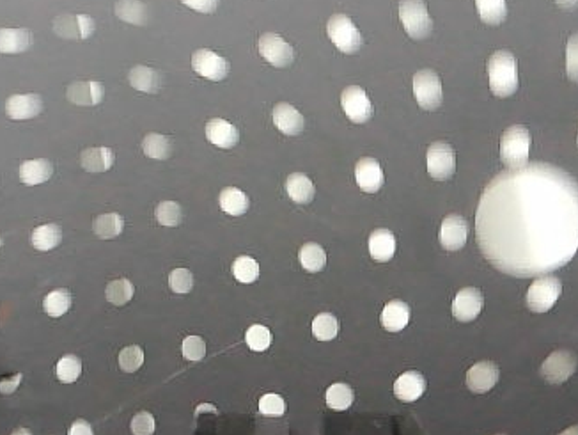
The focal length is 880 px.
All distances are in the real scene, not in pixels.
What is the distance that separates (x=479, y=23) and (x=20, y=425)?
140 mm

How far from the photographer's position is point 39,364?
0.696 ft

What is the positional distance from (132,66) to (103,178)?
26mm

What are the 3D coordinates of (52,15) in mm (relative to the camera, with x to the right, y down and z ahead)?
(-55, -47, 208)

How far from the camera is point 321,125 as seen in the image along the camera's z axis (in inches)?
7.38

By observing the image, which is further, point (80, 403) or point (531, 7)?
point (80, 403)

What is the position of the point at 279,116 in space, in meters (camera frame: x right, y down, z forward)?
(-0.002, -0.021, 0.187)

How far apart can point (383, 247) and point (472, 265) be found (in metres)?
0.021

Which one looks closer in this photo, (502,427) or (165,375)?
(502,427)

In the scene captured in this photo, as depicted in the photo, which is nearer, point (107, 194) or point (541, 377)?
point (541, 377)

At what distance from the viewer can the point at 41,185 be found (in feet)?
0.679

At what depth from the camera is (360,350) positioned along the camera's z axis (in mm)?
195

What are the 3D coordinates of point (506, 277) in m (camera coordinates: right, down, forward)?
(0.043, 0.012, 0.175)

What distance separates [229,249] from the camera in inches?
7.58

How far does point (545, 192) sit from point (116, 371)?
0.351 ft

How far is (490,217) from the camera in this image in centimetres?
17.5

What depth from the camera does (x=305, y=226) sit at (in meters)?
0.186

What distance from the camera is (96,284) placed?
0.669 ft

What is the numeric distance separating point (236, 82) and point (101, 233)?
4.7cm

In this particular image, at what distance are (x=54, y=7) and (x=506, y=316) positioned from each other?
125 mm

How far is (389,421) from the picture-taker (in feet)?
0.351
